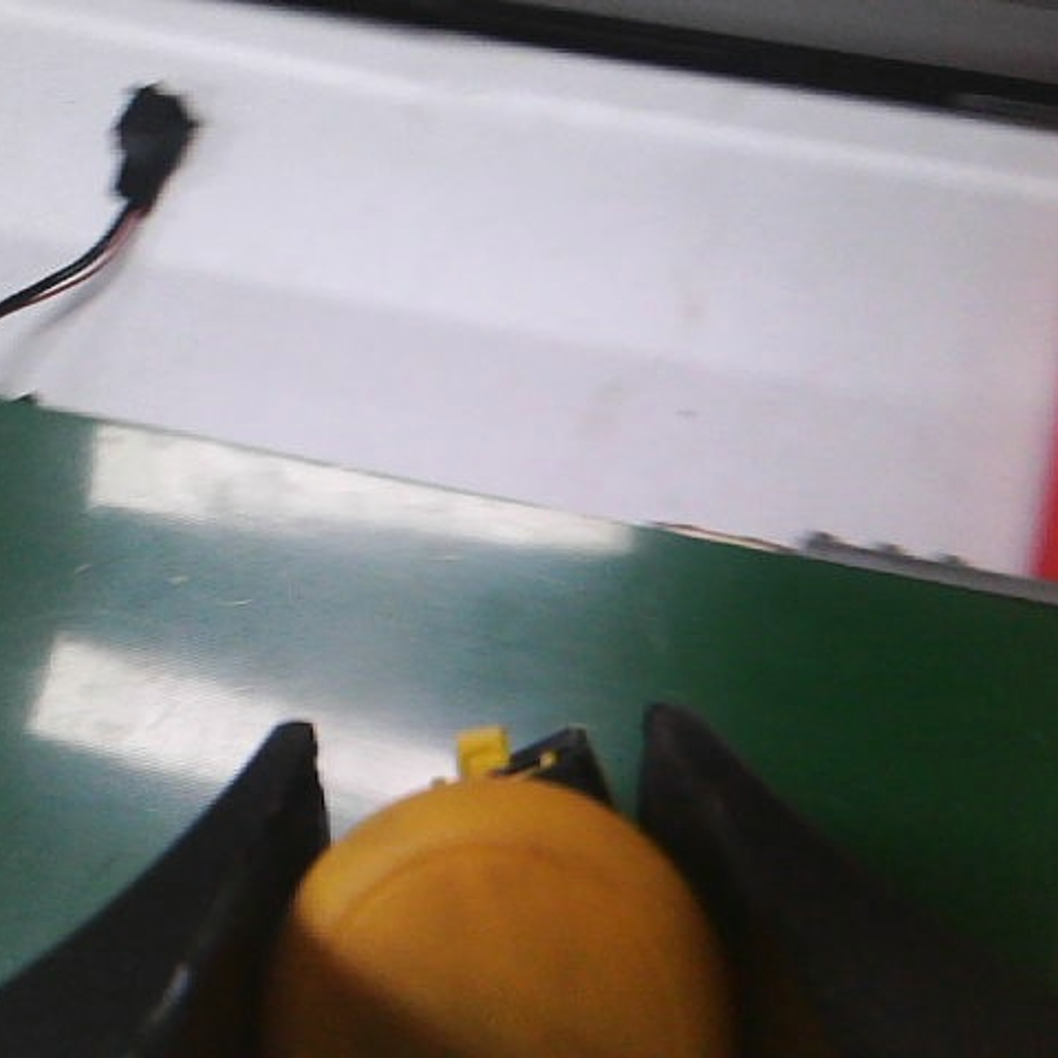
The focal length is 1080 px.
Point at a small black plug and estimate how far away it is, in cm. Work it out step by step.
Location: (155, 131)
Edge pixels: (119, 193), (174, 95)
Span in pixels = √((174 - 119)² + (193 - 95)²) = 112 px
Real span ≈ 3.7 cm
Distance = focal length · real span / span in pixels = 1080 · 3.7 / 112 = 35.7 cm
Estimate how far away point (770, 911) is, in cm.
7.5
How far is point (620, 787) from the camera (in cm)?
23.1
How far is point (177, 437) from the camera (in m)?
0.26
